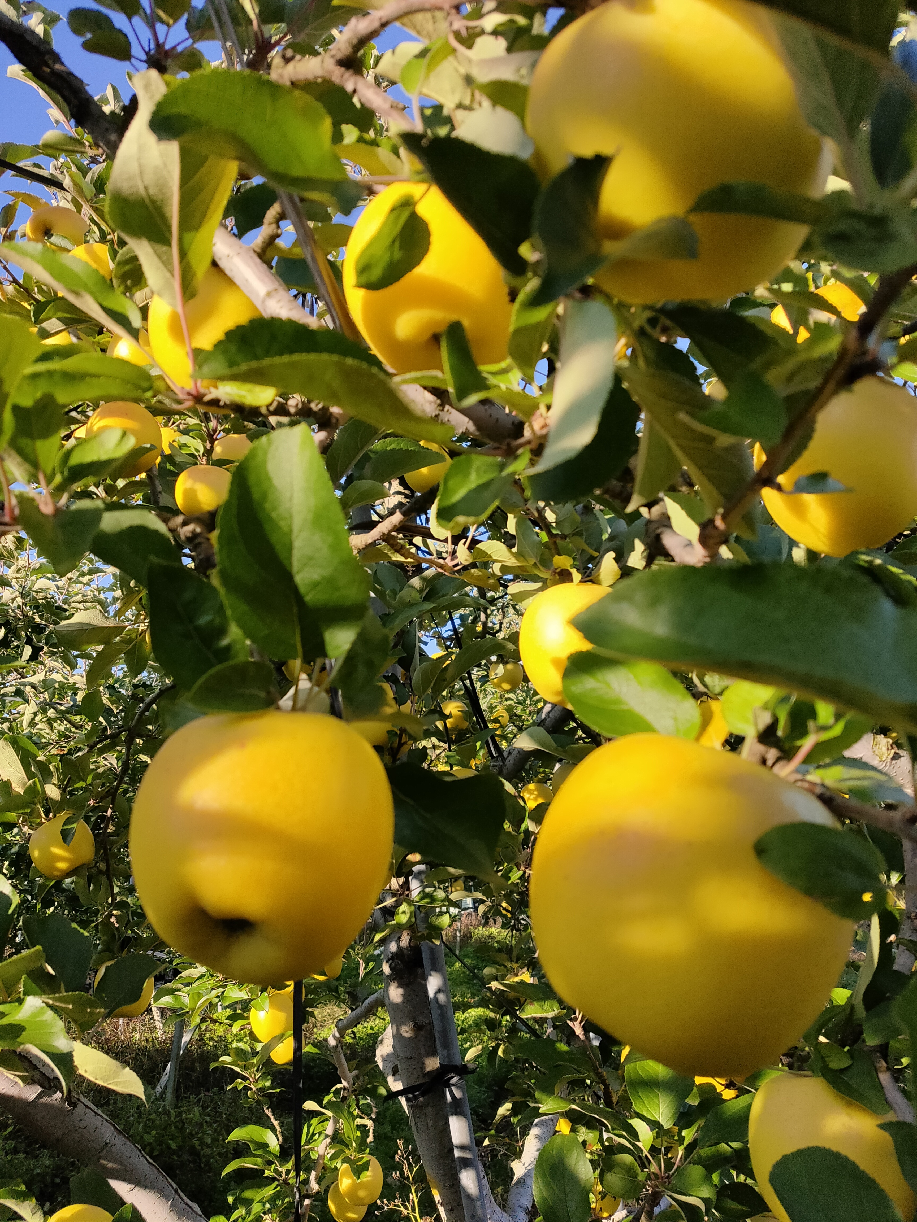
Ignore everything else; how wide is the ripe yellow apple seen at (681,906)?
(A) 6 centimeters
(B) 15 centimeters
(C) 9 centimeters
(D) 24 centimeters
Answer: (C) 9 centimeters
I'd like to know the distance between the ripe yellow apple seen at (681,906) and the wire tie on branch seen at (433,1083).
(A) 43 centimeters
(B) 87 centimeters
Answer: (B) 87 centimeters
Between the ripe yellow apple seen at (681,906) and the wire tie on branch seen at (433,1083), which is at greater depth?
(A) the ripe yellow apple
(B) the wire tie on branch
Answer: (B) the wire tie on branch
